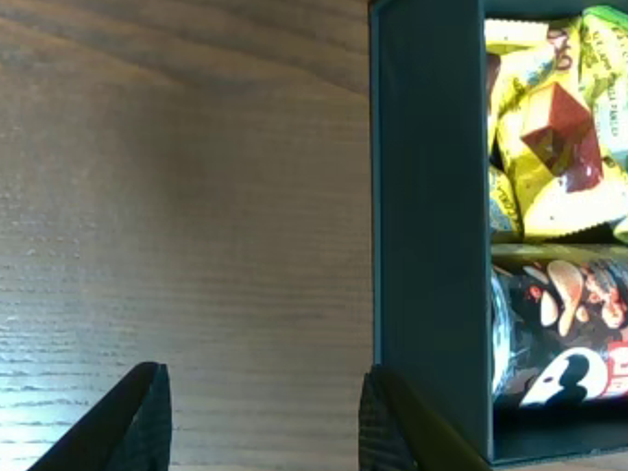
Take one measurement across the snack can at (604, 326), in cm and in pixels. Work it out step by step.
Real size ~ 5.9 cm
Endpoints: (604, 246), (604, 398)
Size in pixels = 398 - 246 = 152 px
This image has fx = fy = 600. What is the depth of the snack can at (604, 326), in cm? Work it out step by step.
Distance = focal length * real size / size in pixels = 600 * 5.9 / 152 = 23.3 cm
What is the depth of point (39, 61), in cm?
24.4
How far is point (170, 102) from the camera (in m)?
0.257
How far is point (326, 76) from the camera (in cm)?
27.5
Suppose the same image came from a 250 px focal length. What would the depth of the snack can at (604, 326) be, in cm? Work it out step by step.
Distance = focal length * real size / size in pixels = 250 * 5.9 / 152 = 9.7 cm
